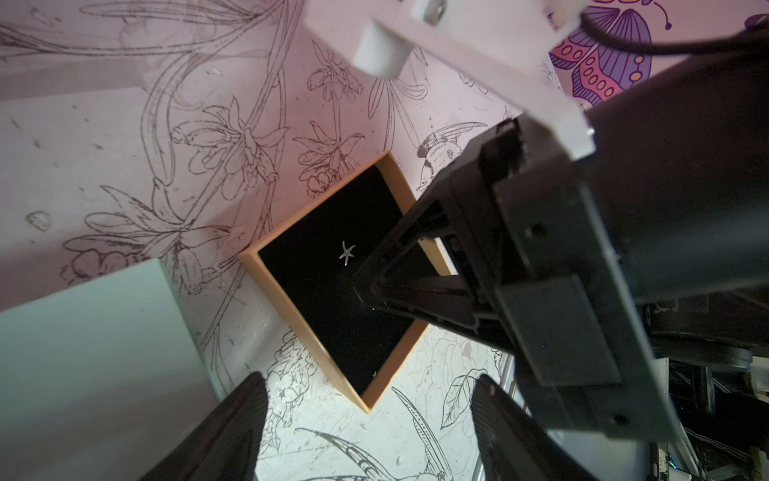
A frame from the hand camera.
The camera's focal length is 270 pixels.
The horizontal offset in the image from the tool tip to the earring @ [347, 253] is 1.3 centimetres left.
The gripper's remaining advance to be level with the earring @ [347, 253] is 6.7 centimetres.
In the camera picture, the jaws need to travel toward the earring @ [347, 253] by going up.
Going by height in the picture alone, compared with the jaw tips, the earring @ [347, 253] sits higher.
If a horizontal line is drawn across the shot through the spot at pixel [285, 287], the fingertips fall below it.
